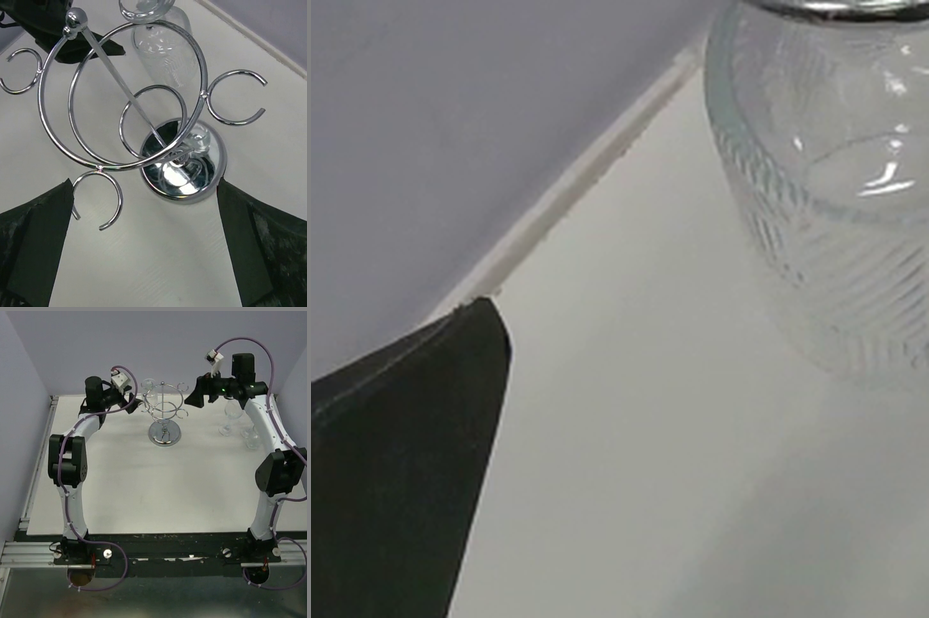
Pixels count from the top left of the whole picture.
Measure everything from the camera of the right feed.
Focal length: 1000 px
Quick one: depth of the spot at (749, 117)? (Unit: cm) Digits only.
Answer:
14.7
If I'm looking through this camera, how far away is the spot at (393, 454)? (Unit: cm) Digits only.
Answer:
12.0
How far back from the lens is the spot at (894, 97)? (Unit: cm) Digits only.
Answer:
13.7
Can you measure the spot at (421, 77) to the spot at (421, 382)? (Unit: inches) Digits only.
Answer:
9.4
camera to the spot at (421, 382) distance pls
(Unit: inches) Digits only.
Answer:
5.0
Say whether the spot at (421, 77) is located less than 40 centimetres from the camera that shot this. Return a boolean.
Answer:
True
